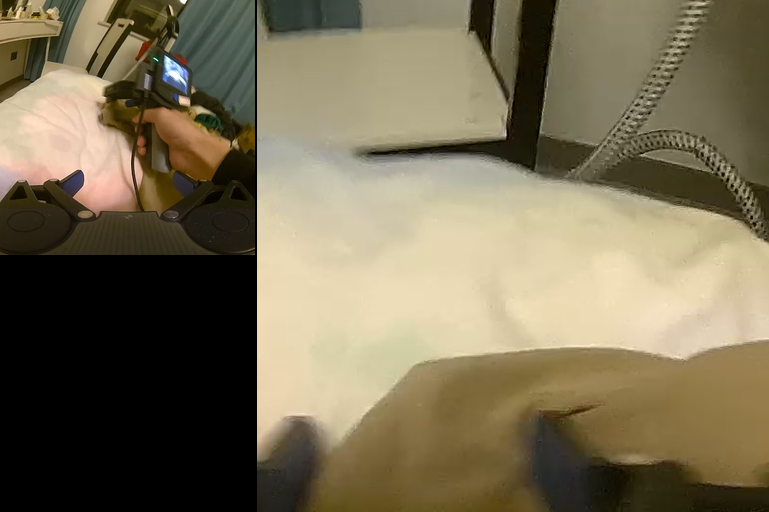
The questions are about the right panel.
(1) Say how far the point at 286,286 is from the point at 590,130. Report lengths in centimeters. Leave out the unit.
Solution: 127.6
(2) Say how far the point at 470,126 is from the point at 306,323. Report lengths in centimeters. Leave out the unit.
Solution: 61.2
(3) Say how far the point at 700,73 is from the point at 447,290. Report lengths in centimeters. Leave out the unit.
Solution: 110.3
(4) the camera and the point at 700,73 more than 56 cm apart?
Solution: Yes.
